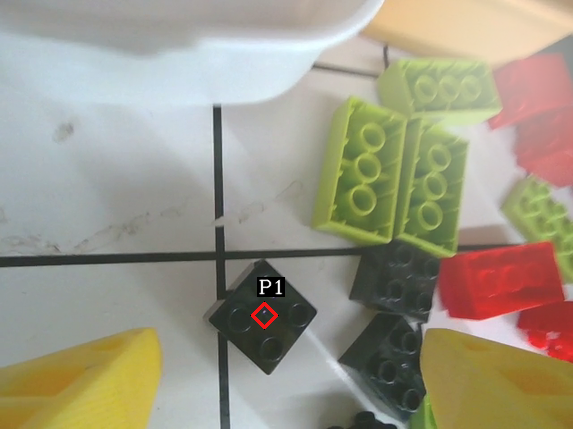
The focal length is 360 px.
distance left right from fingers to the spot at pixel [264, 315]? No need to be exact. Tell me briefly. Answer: Something like 9 mm to the left.
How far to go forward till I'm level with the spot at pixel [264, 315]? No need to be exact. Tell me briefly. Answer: The spot at pixel [264, 315]: 35 mm.
